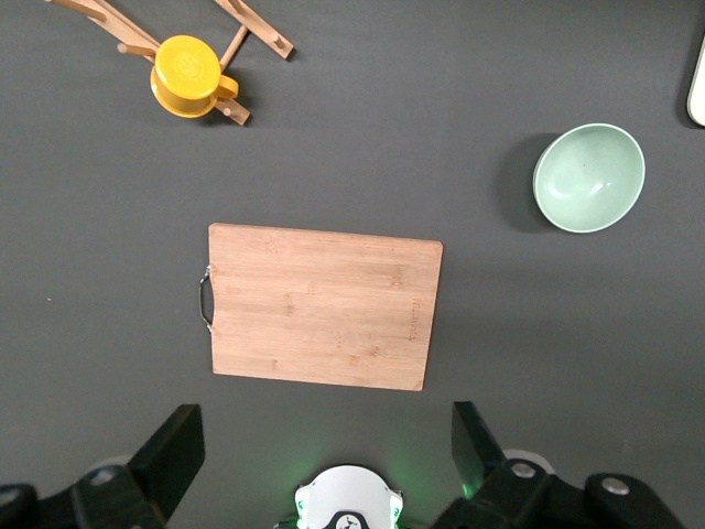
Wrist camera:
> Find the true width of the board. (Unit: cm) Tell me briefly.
Just about 33.0 cm.
